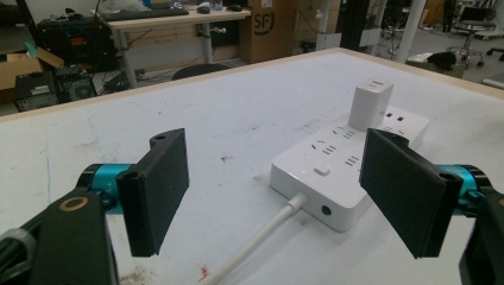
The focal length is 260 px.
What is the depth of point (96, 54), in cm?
239.4
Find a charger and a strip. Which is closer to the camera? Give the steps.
Charger: pixel (371, 103), depth ≈ 27.9 cm
Strip: pixel (351, 169), depth ≈ 24.1 cm
Depths: 24.1 < 27.9
Closer: strip
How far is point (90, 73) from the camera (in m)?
2.437
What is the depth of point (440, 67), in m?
1.827
